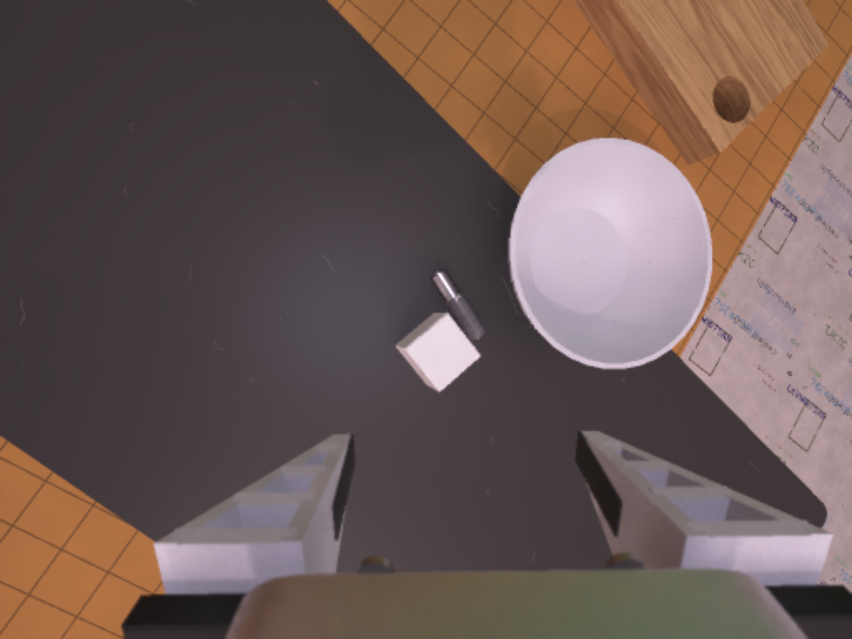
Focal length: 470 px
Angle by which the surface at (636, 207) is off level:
48 degrees
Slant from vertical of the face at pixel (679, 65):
90 degrees
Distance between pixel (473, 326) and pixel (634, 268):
0.116 m
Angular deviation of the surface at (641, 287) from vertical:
48 degrees
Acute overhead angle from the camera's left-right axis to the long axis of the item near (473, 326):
56 degrees
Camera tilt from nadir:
14 degrees
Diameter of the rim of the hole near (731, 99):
0.029 m
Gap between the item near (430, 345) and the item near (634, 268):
0.032 m
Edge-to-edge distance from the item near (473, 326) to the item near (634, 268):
0.027 m
